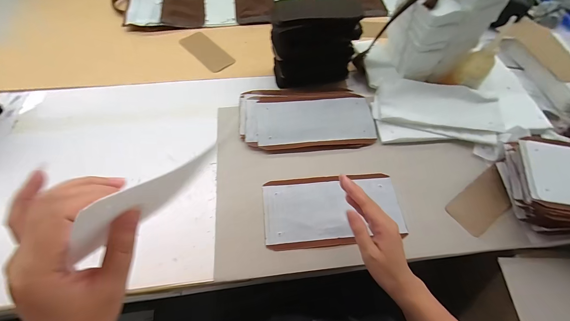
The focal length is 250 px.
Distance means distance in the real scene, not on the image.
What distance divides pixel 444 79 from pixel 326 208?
1.378 ft

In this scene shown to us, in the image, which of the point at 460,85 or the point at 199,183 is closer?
the point at 199,183

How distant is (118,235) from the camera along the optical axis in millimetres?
176

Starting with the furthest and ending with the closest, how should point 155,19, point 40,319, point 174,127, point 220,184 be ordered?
point 155,19
point 174,127
point 220,184
point 40,319

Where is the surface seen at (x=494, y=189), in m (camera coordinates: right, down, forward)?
(0.400, 0.056, 0.468)

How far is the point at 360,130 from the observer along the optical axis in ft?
1.72

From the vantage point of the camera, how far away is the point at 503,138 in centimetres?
49.4

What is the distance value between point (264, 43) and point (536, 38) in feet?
2.44

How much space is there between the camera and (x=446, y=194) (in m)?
0.48

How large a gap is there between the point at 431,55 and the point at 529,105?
9.53 inches

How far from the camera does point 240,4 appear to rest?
73.6 centimetres

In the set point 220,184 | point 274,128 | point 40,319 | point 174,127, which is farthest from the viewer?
point 174,127

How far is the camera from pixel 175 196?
45.2cm

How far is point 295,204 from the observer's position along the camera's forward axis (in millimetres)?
460

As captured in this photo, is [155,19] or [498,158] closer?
[498,158]

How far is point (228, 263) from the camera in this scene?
0.40 metres

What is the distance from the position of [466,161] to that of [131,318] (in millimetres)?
1112

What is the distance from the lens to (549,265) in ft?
1.42

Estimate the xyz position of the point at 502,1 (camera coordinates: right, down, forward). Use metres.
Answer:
(0.393, -0.287, 0.442)

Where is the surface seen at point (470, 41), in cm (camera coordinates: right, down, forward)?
(38.6, -24.8, 51.1)

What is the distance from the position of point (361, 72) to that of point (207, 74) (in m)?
0.39

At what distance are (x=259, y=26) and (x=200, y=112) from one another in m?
0.31

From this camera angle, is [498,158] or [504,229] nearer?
[504,229]
